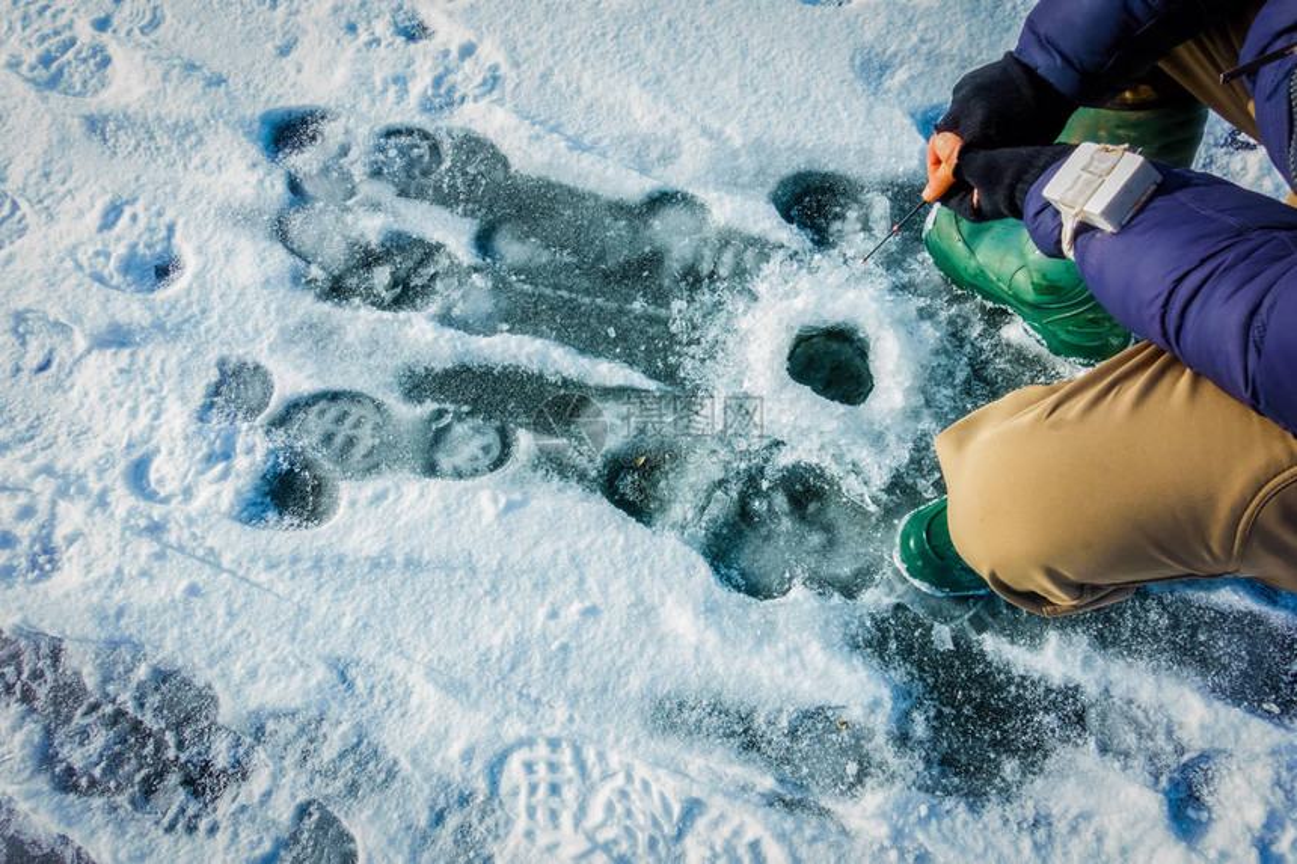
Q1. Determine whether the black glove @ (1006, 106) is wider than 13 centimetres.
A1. Nope

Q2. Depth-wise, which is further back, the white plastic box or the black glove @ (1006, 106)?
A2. The black glove

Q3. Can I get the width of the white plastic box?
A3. 7.3 centimetres

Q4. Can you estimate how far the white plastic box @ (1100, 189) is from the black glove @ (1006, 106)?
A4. 21.0 centimetres

